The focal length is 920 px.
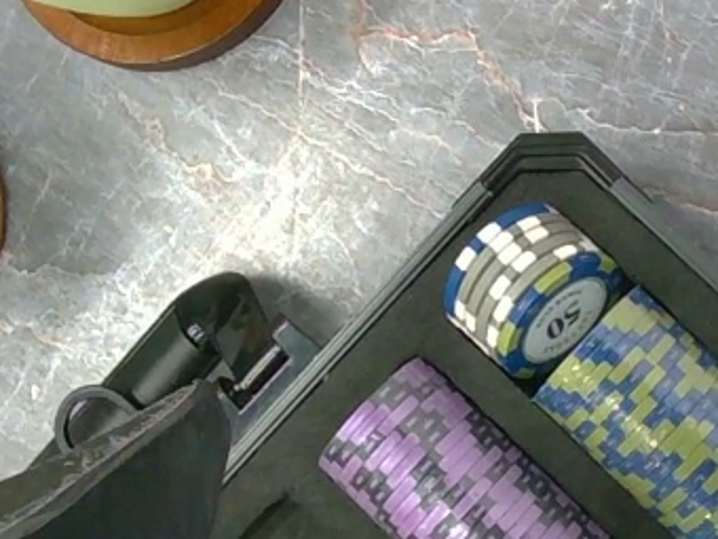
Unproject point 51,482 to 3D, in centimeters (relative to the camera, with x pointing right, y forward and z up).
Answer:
(-3.3, 10.5, -2.3)

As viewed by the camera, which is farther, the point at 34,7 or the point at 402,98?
the point at 34,7

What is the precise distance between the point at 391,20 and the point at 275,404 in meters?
0.130

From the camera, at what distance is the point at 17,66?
0.338 metres

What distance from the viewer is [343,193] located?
0.301 meters

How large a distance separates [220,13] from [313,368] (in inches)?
4.96

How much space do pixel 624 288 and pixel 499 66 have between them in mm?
90

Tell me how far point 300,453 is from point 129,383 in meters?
0.075

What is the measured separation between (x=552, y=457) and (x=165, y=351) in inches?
5.06

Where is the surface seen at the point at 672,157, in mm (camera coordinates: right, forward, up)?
(96, 270, 34)

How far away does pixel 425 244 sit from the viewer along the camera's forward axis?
23.9 centimetres

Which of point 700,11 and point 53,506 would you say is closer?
point 53,506

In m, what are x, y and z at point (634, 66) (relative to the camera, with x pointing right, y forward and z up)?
(0.085, 0.275, 0.063)

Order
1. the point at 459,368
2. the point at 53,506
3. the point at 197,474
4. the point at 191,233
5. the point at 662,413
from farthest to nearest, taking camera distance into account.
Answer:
1. the point at 191,233
2. the point at 459,368
3. the point at 662,413
4. the point at 197,474
5. the point at 53,506

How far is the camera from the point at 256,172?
12.23 inches

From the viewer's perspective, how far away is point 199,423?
0.138m

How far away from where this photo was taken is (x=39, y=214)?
33.4 centimetres

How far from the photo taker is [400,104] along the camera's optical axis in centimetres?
29.7

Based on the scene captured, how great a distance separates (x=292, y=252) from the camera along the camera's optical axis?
1.003 feet

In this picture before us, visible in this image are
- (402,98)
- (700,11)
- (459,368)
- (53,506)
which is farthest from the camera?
(402,98)

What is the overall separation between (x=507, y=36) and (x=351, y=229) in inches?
3.10

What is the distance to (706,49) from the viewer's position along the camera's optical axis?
26.8 cm
